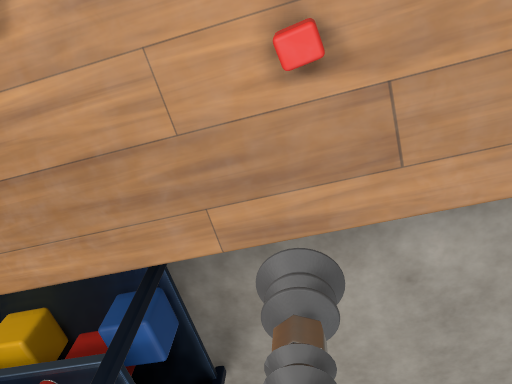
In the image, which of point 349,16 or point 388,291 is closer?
point 349,16

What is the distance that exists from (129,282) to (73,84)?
131.3 cm

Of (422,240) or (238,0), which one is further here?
(422,240)

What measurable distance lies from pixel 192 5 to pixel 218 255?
1335mm

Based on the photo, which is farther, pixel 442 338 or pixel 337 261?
pixel 442 338

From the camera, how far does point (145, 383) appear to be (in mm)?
2132

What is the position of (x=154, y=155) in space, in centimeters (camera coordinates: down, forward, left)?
(-6.0, 71.3, 16.7)

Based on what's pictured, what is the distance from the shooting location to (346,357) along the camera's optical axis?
6.679 feet

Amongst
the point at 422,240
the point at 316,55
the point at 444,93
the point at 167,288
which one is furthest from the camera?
the point at 167,288

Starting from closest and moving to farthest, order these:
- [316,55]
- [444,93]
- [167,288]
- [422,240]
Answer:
1. [316,55]
2. [444,93]
3. [422,240]
4. [167,288]

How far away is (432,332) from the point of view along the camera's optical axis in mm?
1916

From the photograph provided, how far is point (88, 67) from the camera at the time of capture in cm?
65.3

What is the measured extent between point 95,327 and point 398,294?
1.36 m

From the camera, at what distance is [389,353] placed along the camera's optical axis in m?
2.00

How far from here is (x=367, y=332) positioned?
1.95 metres

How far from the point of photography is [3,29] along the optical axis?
63.8 cm

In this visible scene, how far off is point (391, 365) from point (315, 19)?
6.124 ft

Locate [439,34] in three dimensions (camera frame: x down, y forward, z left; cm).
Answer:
(-21.4, 58.8, -24.9)

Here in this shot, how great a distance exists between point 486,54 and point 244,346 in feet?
5.82

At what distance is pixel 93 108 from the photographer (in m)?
0.68

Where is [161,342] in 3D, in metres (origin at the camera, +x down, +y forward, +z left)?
(0.593, 1.709, 0.373)

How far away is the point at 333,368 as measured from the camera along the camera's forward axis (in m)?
0.09

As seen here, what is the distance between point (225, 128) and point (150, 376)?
5.901 ft
